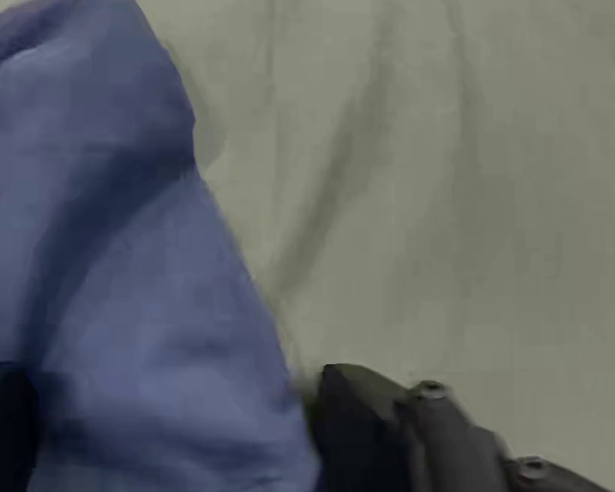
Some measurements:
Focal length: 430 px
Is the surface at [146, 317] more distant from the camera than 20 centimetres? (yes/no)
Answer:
no
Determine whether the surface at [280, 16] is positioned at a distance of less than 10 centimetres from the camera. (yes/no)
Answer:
no
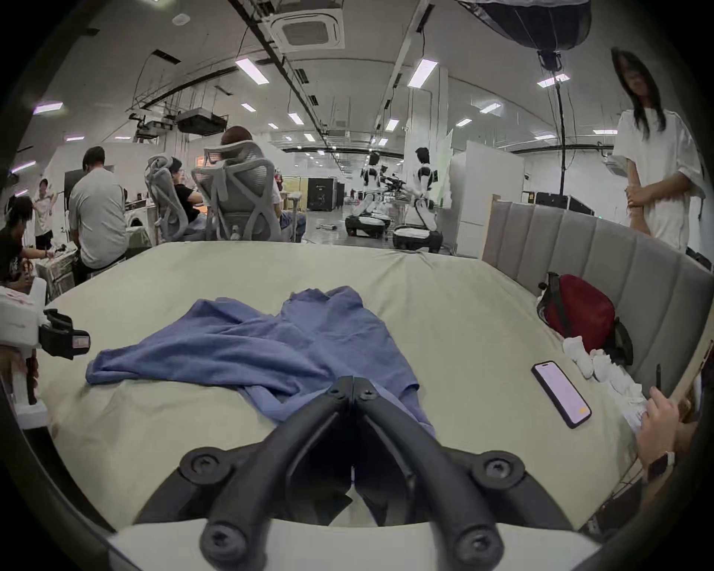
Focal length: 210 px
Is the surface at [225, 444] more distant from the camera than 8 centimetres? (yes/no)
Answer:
yes
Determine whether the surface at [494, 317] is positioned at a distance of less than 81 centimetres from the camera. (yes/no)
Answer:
yes
